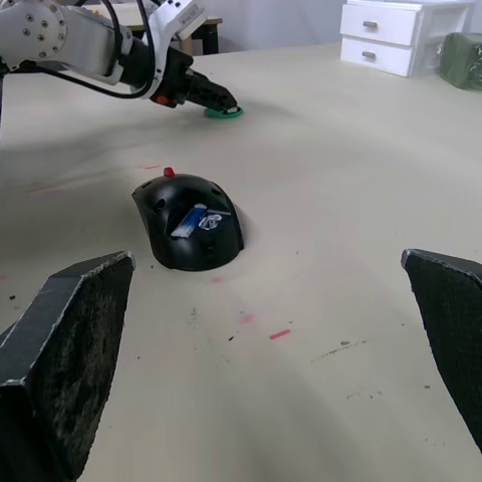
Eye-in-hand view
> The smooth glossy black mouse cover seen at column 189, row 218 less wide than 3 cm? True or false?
False.
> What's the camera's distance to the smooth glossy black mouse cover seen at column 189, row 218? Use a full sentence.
From the viewpoint of this photo, the smooth glossy black mouse cover seen at column 189, row 218 is 24.9 cm away.
